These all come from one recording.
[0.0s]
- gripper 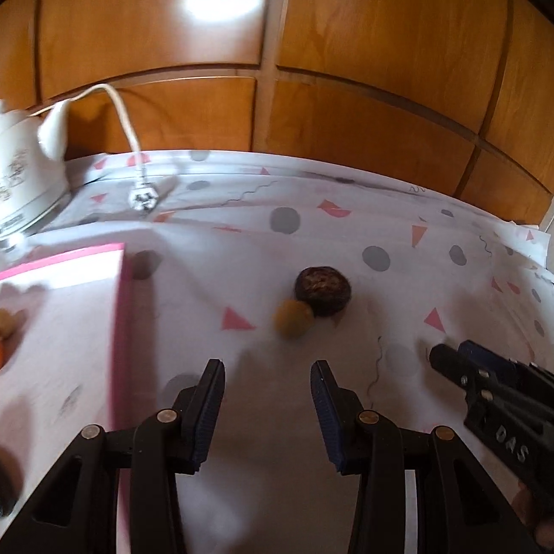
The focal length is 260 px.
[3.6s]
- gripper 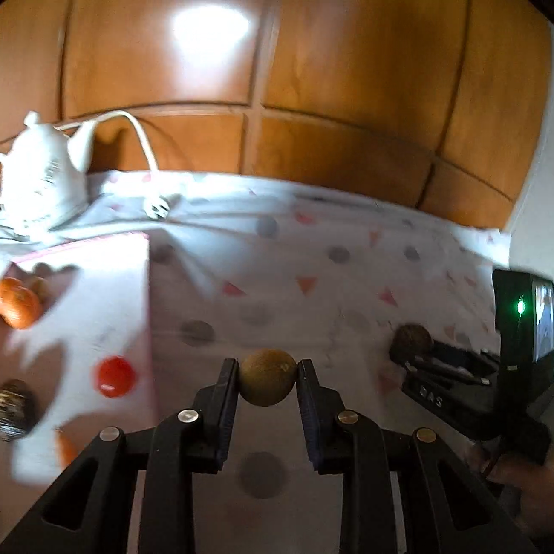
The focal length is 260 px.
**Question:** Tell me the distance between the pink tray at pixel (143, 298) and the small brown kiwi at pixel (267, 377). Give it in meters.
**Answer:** 0.161

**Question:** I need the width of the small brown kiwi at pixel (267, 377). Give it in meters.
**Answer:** 0.024

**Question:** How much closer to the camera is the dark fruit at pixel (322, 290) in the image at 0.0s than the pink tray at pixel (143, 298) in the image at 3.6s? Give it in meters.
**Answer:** 0.030

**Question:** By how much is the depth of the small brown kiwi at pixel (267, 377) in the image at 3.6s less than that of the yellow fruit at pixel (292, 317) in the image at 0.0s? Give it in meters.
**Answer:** 0.065

